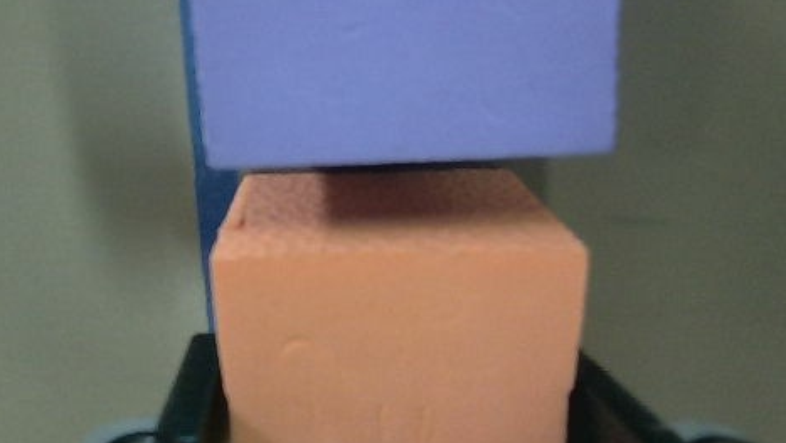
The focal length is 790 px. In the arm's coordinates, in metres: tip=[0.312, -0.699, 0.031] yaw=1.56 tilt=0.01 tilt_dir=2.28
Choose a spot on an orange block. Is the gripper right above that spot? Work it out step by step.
Orange block: at (403, 307)
Where the gripper would land: (385, 370)
Gap right in the image ≈ 0.002 m
Gap up in the image ≈ 0.025 m
Image right, in the arm's axes = (cos(yaw), sin(yaw)) = (cos(1.56), sin(1.56)) = (0.011, 1.000)
Image up, in the arm's axes = (-sin(yaw), cos(yaw)) = (-1.000, 0.011)
Move = gap right × image right + gap up × image up = 0.002 × (0.011, 1.000) + 0.025 × (-1.000, 0.011) = (-0.025, 0.002) m
Goal = tip + move = (0.312, -0.699) + (-0.025, 0.002) = (0.287, -0.697) m
Distance to move = √((-0.025)² + 0.002²) = 0.025 m
Lined up (within 0.02 m)? 0.025 ≥ 0.02, so no
